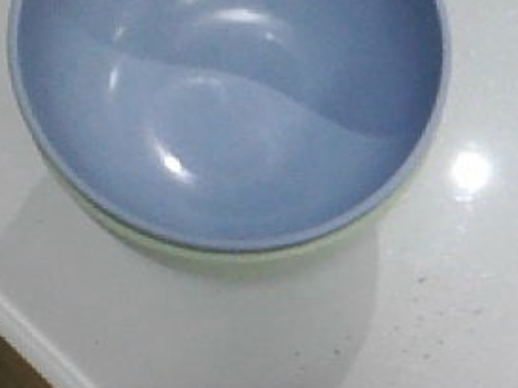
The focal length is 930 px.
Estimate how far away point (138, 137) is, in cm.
33.5
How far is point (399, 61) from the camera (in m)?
0.320
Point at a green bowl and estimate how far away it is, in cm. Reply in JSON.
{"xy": [282, 250], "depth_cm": 28.2}
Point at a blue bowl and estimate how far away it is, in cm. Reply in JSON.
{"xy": [227, 67], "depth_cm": 34.9}
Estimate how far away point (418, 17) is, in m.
0.308
